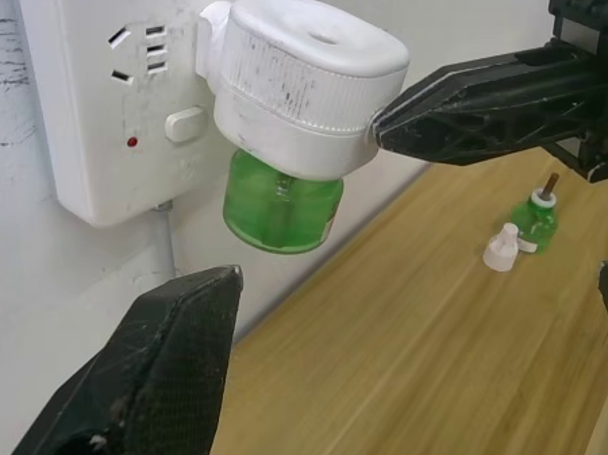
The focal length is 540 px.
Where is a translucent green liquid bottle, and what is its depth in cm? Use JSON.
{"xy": [281, 200], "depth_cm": 17.8}
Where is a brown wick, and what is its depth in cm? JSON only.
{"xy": [551, 182], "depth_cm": 44.8}
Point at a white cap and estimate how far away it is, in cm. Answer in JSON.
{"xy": [501, 247], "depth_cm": 45.2}
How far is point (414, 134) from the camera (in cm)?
15.1
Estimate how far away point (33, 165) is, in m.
0.187
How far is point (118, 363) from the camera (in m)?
0.066
